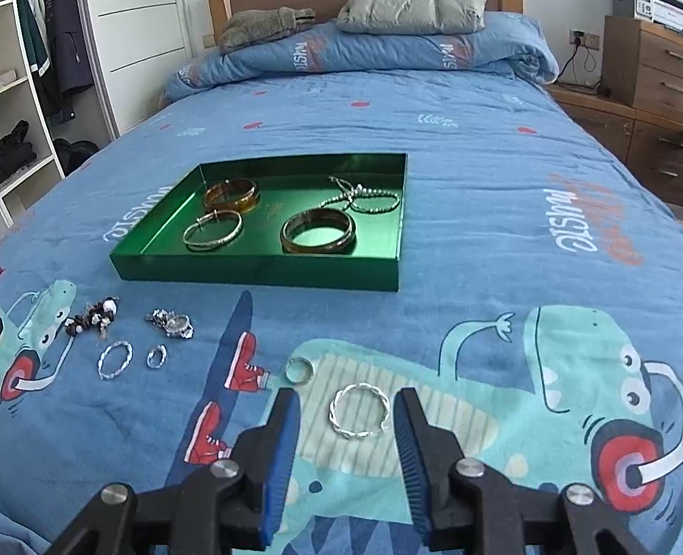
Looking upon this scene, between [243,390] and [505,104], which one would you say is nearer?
[243,390]

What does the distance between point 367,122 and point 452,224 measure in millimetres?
405

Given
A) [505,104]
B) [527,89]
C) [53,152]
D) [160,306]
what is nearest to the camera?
[160,306]

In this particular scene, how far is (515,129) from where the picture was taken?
63.3 centimetres

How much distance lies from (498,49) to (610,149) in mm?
693

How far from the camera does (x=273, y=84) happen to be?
1.196 meters

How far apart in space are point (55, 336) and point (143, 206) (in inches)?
9.81

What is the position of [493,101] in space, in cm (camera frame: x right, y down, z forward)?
(39.2, -46.5, 83.9)

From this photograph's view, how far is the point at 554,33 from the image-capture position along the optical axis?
129.9cm

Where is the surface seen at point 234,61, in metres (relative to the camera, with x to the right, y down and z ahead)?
(-0.433, -0.878, 1.287)

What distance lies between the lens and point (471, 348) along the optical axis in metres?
0.252

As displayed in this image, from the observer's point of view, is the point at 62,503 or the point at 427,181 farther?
the point at 427,181

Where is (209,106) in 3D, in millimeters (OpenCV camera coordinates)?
(-420, -550, 1053)

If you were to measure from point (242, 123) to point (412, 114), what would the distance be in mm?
381

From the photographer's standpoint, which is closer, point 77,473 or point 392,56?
point 77,473

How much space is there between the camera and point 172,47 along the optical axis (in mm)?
1617

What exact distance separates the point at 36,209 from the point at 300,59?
1.040 metres

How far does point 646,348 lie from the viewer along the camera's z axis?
0.220 metres

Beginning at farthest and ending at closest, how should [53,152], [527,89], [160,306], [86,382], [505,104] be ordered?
[53,152], [527,89], [505,104], [160,306], [86,382]

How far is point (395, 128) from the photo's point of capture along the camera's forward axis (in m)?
0.651

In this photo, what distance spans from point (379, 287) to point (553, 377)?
153 mm

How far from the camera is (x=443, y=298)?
28.9 centimetres

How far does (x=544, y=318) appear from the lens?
0.260 metres
